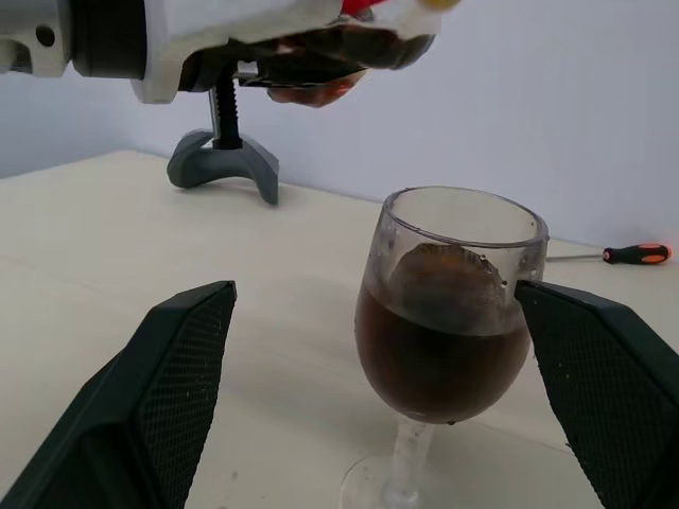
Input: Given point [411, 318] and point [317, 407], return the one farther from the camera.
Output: point [317, 407]
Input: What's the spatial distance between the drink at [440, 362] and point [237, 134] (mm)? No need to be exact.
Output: approx. 131 mm
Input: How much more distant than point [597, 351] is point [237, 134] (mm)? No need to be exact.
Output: approx. 117 mm
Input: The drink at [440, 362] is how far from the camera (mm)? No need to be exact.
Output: approx. 149 mm
